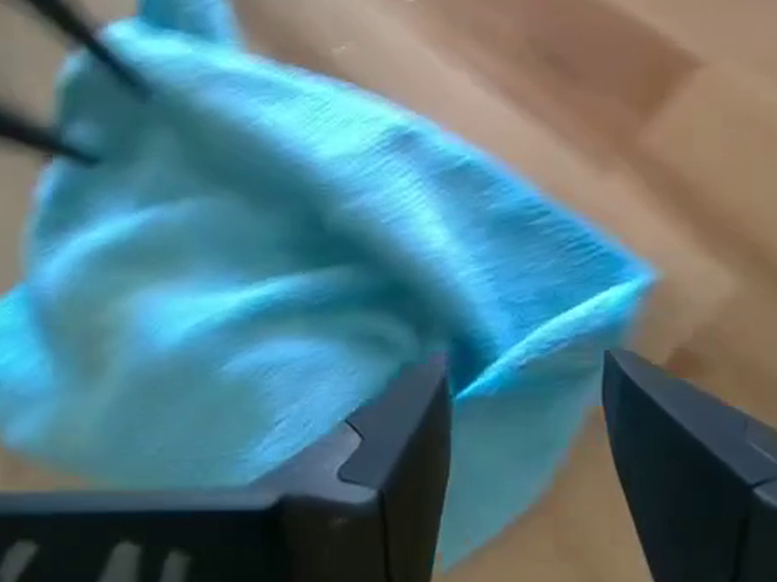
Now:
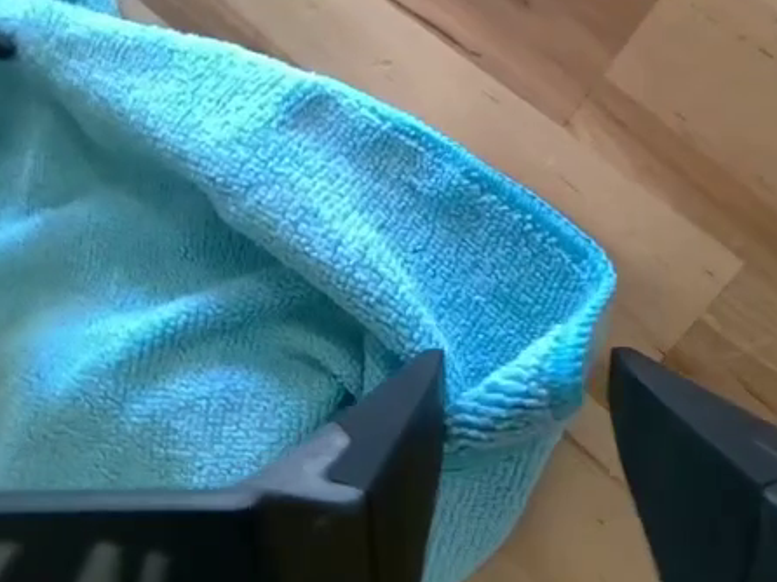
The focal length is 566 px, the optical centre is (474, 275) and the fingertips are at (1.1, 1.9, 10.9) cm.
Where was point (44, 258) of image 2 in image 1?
[149, 246]
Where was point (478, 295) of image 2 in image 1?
[528, 295]
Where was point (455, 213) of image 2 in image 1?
[515, 230]
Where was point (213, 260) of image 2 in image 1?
[306, 253]
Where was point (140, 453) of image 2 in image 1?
[225, 409]
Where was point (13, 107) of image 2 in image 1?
[137, 125]
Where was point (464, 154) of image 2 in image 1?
[527, 185]
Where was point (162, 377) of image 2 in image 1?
[251, 345]
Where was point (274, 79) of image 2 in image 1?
[380, 114]
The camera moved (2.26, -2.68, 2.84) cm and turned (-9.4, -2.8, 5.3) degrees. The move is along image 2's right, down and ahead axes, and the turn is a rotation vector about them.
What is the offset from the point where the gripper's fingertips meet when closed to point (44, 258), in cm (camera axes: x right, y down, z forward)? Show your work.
Match in image 1: (149, 246)
Lens distortion: small
Without the rotation = (149, 246) rotated by (9.4, 2.8, -5.3) degrees = (174, 182)
Parallax in x = 174 − 44 = 130 px
Pixels from centre = 174 − 474 = -300 px
Depth = (focal length × move right − pixels from centre × move ahead) / parallax = (566 × 2.26 − (-300) × 2.84) / 130 = (1279.16 − (-852)) / 130 = 2131.16 / 130 = 16.4 cm
Right of the camera = (x − centre x) × depth / focal length = (44 − 474) × 16.4 / 566 = -12.5 cm
Down from the camera = (y − centre y) × depth / focal length = (258 − 275) × 16.4 / 566 = -0.5 cm
From the fingertips = (right, down, depth) − fingertips = (-12.5, -0.5, 16.4) − (1.1, 1.9, 10.9) = (-13.6, -2.4, 5.5) cm
Is that point where the fingertips would close? no
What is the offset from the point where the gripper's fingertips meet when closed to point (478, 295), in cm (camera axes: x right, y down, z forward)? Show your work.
Match in image 1: (528, 295)
Lens distortion: small
Without the rotation = (528, 295) rotated by (9.4, 2.8, -5.3) degrees = (554, 195)
Parallax in y = 195 − 295 = -100 px
Pixels from centre = 195 − 275 = -80 px
Depth = (focal length × move down − pixels from centre × move ahead) / parallax = (566 × (-2.68) − (-80) × 2.84) / (-100) = (-1516.88 − (-227.2)) / (-100) = -1289.68 / (-100) = 12.9 cm
Right of the camera = (x − centre x) × depth / focal length = (478 − 474) × 12.9 / 566 = 0.1 cm
Down from the camera = (y − centre y) × depth / focal length = (295 − 275) × 12.9 / 566 = 0.5 cm
From the fingertips = (right, down, depth) − fingertips = (0.1, 0.5, 12.9) − (1.1, 1.9, 10.9) = (-1.0, -1.4, 2.0) cm
Is that point where the fingertips would close? no
